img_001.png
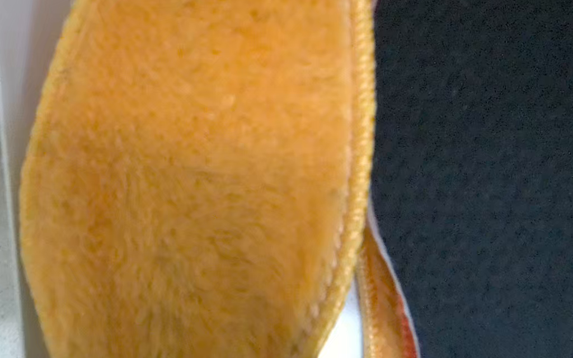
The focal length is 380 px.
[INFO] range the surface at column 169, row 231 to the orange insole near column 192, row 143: 2.0 cm.
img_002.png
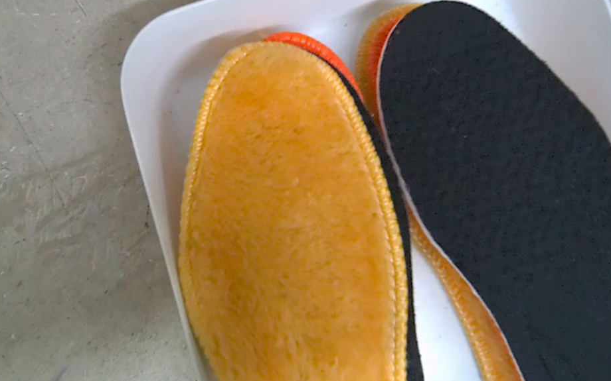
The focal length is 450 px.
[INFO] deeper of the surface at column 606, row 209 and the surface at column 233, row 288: The surface at column 606, row 209.
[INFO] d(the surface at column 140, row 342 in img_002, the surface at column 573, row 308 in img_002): 17.3 cm.
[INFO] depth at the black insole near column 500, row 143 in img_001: 12.2 cm.
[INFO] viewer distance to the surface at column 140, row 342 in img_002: 18.9 cm.
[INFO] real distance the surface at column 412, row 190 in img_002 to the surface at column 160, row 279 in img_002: 11.1 cm.
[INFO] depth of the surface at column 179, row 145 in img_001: 8.3 cm.
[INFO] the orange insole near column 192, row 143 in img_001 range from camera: 8.3 cm.
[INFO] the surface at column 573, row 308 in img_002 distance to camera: 18.3 cm.
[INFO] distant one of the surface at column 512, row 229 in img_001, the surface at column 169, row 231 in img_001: The surface at column 512, row 229 in img_001.
